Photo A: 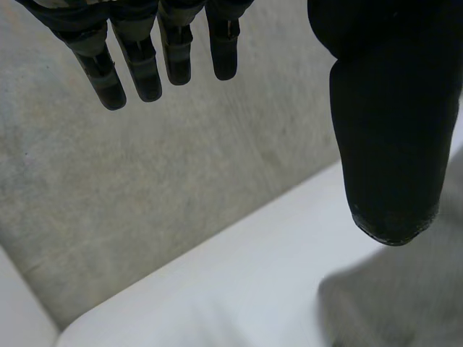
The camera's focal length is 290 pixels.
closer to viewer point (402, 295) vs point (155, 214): point (402, 295)
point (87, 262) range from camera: 60 cm
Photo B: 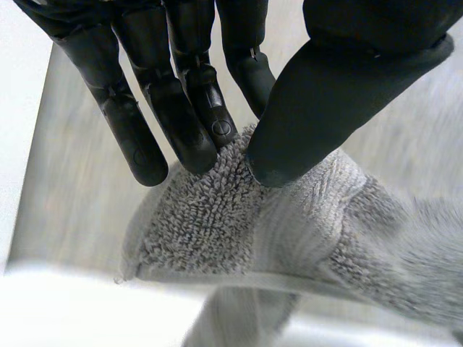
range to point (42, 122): 54 cm
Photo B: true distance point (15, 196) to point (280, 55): 58 cm
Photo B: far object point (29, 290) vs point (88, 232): point (88, 232)
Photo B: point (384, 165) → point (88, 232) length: 65 cm
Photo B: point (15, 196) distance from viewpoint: 52 cm
